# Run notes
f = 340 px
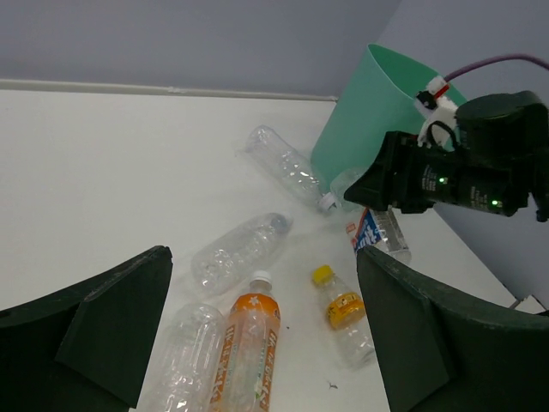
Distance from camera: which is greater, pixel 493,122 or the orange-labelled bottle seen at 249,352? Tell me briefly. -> The orange-labelled bottle seen at 249,352 is further.
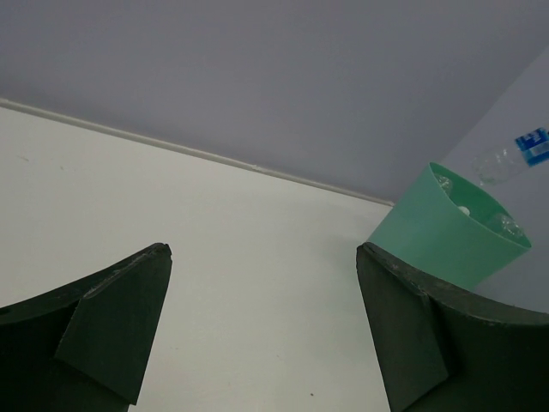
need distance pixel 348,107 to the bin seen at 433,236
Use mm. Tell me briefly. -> Approximately 400 mm.
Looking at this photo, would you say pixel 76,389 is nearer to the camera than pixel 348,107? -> Yes.
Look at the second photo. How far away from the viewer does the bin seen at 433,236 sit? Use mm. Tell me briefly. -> 604 mm, roughly.
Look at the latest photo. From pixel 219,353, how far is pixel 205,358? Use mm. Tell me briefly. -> Approximately 21 mm.
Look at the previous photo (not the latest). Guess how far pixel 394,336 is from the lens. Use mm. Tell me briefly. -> That's 105 mm.
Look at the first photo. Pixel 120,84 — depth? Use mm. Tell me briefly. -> About 685 mm from the camera.
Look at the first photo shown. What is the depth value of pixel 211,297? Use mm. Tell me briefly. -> It's 450 mm away.
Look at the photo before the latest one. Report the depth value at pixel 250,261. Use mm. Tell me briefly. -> Depth: 510 mm.
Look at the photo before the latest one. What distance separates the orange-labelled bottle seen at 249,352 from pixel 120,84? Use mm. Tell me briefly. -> Roughly 600 mm in a straight line.
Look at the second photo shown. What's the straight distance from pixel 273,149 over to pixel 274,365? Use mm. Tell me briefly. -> It's about 553 mm.
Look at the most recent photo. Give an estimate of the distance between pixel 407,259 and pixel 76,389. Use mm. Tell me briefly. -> I get 649 mm.
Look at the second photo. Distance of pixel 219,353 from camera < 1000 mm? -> Yes.
